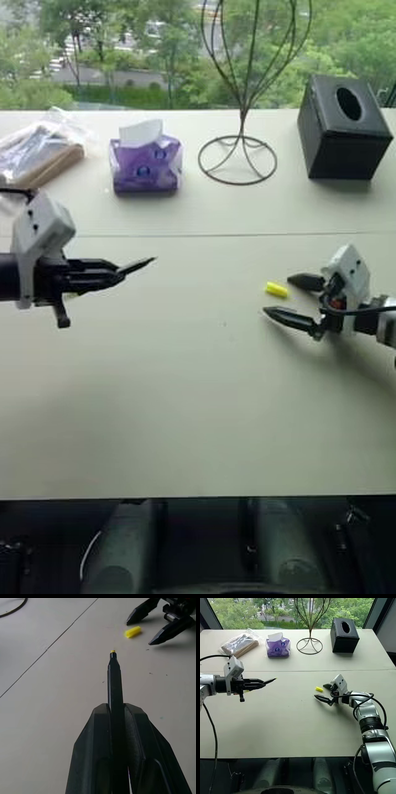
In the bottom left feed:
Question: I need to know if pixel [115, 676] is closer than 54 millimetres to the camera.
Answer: No

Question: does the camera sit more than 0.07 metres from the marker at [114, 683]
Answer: Yes

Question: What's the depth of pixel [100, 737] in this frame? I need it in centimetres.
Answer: 6.4 centimetres

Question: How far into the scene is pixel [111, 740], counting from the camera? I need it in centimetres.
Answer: 6.5 centimetres

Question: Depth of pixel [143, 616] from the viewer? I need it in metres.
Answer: 0.305 metres

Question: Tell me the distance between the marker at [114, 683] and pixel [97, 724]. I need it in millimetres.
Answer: 36 millimetres

